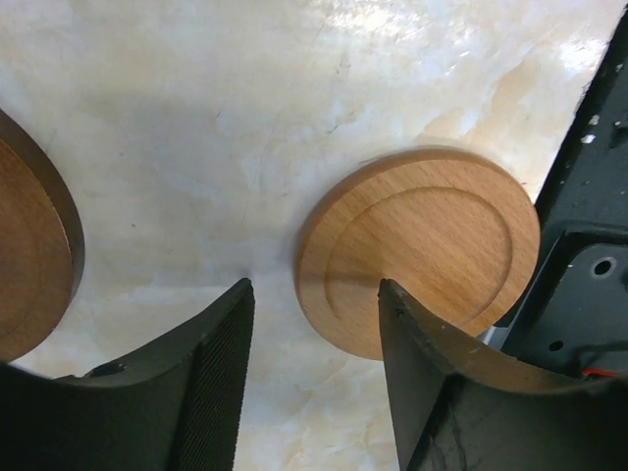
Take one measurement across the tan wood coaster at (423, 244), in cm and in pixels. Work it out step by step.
Real size: about 8.7 cm
Edge pixels: (294, 281), (537, 218)
Apparent size = sqrt((537 - 294)^2 + (281 - 218)^2) = 251 px
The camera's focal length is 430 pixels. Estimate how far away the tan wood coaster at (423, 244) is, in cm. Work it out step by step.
Distance = focal length * real size / apparent size = 430 * 8.7 / 251 = 14.9 cm
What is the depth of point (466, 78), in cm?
12.6
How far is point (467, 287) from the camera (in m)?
0.159
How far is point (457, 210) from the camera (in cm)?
14.3
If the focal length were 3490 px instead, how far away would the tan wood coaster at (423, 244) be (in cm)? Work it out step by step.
Distance = focal length * real size / apparent size = 3490 * 8.7 / 251 = 121.0 cm
